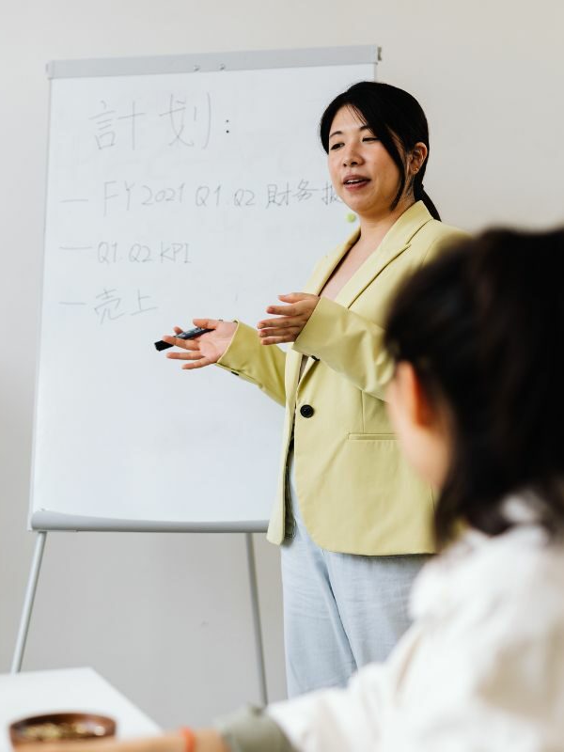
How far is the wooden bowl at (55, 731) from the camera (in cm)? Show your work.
Edge pixels: (8, 732), (115, 722)
True span ≈ 10.4 cm
Apparent span = √((115 − 8)² + (732 − 722)²) = 107 px
Focal length ≈ 1060 px
Depth = focal length × true span ÷ apparent span = 1060 × 10.4 ÷ 107 = 103.0 cm
